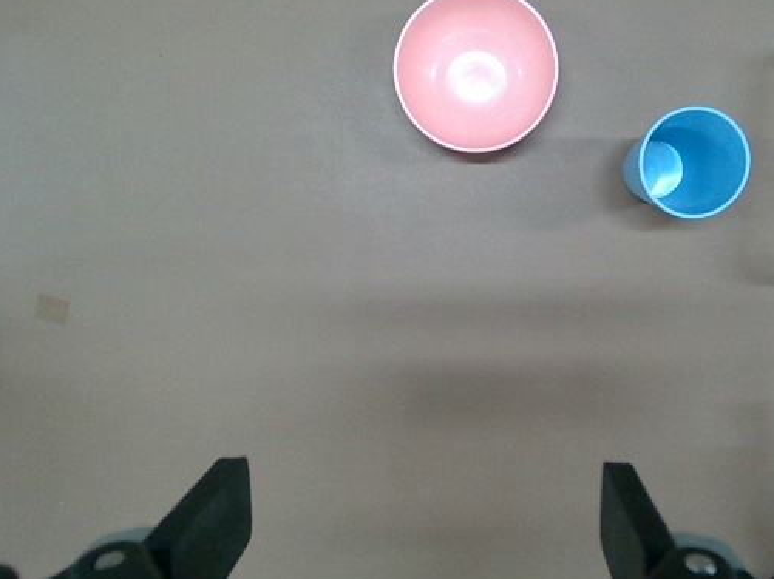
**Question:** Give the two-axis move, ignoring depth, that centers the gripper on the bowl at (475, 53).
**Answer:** That's 1.8 centimetres to the right and 19.7 centimetres up.

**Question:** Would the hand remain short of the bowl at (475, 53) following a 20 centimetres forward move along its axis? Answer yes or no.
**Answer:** Yes.

